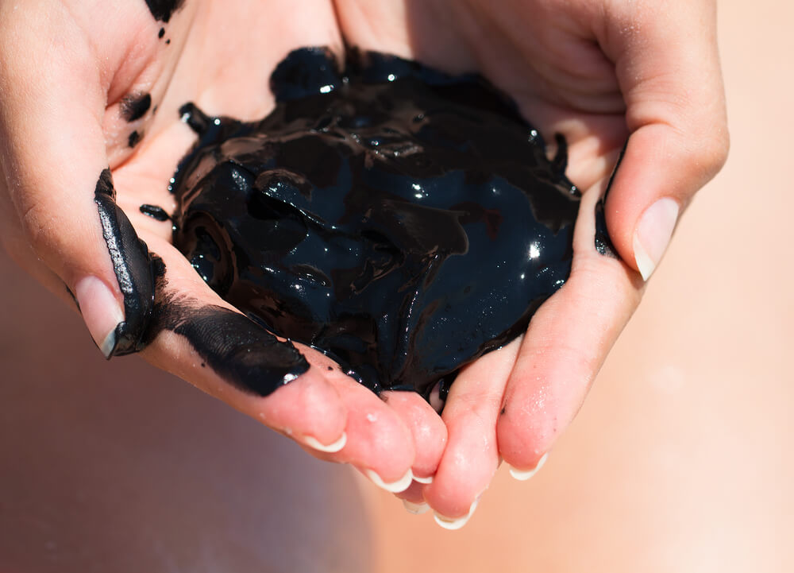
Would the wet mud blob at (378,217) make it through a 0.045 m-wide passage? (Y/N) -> N
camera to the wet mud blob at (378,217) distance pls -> 17.5 cm
